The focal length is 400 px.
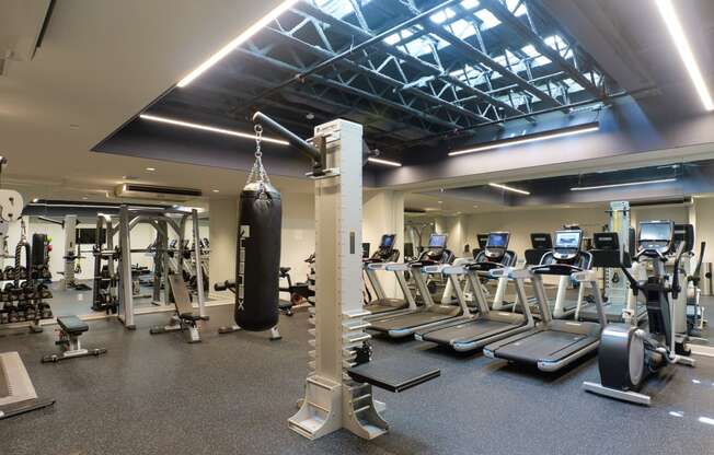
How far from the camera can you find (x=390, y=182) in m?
8.73

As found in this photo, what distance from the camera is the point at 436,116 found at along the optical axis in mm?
6457

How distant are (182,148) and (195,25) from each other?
4.20 metres

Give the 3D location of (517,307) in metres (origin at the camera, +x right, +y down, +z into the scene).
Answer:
(2.98, 1.49, 7.44)

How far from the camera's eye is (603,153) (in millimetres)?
5629

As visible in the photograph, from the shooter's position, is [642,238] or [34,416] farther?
[642,238]

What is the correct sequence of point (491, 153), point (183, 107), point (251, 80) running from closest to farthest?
point (251, 80) < point (183, 107) < point (491, 153)

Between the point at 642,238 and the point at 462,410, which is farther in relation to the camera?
the point at 642,238

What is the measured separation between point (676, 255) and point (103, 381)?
6.50 m

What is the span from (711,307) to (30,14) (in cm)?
1119

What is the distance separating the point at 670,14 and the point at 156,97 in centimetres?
414

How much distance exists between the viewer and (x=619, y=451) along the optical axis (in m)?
2.69

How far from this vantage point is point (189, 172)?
7.10 m

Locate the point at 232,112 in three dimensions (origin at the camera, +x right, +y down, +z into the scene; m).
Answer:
(-1.75, -1.63, 5.65)

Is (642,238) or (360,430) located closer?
(360,430)

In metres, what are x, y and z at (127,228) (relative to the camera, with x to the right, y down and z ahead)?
(-3.74, 0.01, 6.54)

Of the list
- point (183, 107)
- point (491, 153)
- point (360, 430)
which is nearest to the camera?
point (360, 430)

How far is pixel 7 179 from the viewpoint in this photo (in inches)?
308

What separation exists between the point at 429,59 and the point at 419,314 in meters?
3.88

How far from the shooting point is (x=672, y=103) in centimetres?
495

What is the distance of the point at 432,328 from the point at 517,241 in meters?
6.50

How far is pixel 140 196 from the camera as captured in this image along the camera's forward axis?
9.39 meters

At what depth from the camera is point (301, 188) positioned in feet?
30.0
